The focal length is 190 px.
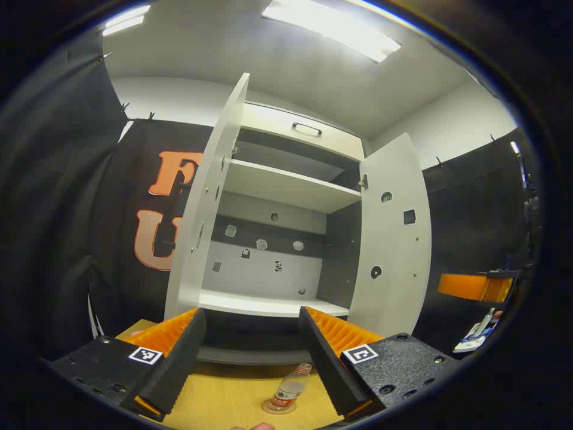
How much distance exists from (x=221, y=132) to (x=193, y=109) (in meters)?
1.403

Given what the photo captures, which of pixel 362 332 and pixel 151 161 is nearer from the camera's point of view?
pixel 362 332

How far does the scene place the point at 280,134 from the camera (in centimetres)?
59.5

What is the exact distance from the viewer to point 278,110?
62.8 cm

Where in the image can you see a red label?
(287,390)

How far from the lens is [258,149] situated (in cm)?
68.1

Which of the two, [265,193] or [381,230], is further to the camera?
[265,193]

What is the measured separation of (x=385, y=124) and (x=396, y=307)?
2.273m

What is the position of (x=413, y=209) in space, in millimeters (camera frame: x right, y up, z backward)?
(346, 17, -431)

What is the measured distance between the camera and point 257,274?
2.418ft

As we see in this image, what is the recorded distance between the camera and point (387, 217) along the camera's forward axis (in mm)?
525

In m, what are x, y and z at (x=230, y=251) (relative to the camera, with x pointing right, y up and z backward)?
(-0.220, -0.164, -0.719)

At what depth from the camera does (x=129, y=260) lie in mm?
649

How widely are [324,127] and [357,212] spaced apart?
0.389m

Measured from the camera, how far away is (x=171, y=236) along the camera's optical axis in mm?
760

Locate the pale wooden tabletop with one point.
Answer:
[225, 400]

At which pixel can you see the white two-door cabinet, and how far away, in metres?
(285, 197), 0.752 metres

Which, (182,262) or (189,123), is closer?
(182,262)

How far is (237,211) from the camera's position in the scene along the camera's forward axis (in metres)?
0.758

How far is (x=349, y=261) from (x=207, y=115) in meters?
1.486
